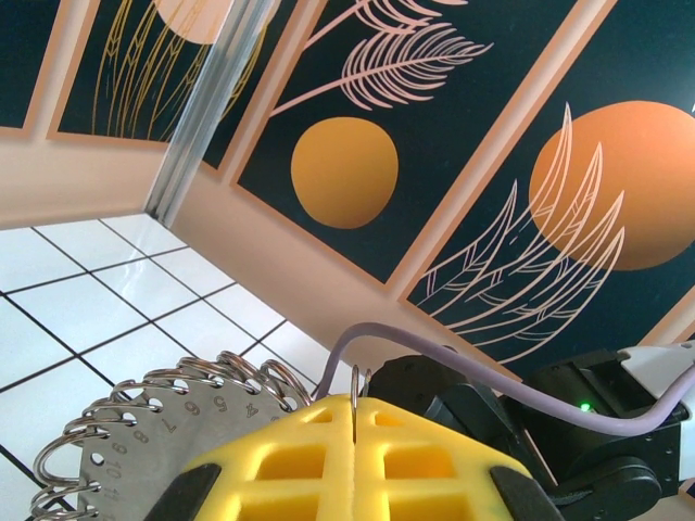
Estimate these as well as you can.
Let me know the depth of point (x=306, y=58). about 0.667 meters
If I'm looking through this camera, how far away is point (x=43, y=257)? about 0.491 meters
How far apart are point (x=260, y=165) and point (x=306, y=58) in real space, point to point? about 0.186 meters
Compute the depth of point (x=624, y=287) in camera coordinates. about 0.610 meters
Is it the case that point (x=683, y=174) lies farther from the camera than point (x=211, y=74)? no
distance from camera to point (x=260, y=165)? about 0.725 meters
